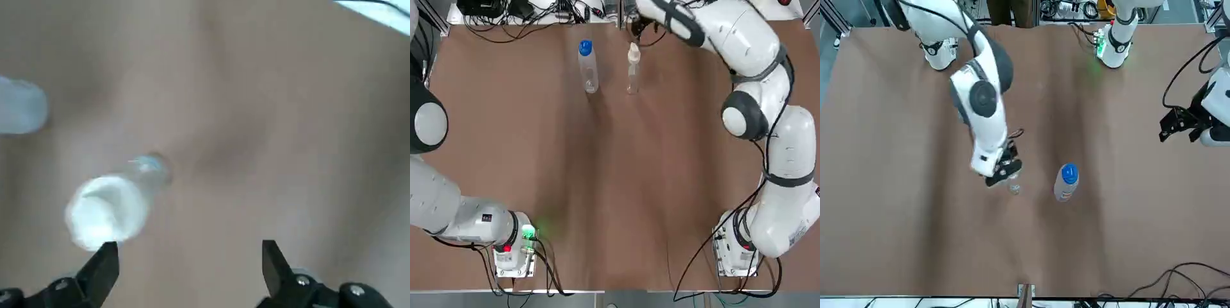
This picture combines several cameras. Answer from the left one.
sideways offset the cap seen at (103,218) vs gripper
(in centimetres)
9.2 centimetres to the left
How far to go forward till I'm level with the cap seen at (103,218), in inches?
3.3 inches
